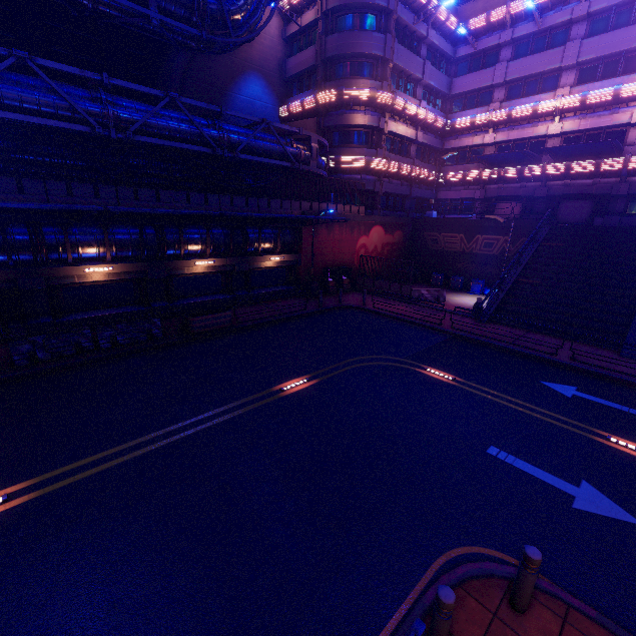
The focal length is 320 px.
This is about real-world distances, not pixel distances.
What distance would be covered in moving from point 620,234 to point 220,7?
90.3ft

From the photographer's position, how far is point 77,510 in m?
6.30

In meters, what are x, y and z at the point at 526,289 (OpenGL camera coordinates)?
(12.96, 1.73, -19.92)

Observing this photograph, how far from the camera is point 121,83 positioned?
43.0ft

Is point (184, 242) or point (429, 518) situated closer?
point (429, 518)

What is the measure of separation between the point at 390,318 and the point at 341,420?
1141 cm

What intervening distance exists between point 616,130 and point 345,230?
21126 mm

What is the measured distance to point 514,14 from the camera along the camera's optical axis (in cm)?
2616

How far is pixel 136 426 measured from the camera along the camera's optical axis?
888cm

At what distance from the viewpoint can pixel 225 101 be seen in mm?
25925

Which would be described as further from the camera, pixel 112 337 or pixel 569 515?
pixel 112 337

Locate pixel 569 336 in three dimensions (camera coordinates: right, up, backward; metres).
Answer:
(12.95, -0.94, -16.47)

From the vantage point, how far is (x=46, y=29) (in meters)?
27.5

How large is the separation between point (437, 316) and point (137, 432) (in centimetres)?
1671

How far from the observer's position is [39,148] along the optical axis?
45.3 ft

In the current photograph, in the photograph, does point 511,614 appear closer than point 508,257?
Yes

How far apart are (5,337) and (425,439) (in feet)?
46.3

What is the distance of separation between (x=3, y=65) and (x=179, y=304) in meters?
11.1

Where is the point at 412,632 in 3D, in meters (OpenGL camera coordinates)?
(0.99, -3.32, -3.37)

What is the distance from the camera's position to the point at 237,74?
26069 millimetres

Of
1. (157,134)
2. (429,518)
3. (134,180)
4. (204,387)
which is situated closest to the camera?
(429,518)

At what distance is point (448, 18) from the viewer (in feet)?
89.7

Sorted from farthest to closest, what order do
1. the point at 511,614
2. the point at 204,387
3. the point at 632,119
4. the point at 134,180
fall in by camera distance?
the point at 632,119 > the point at 134,180 > the point at 204,387 > the point at 511,614
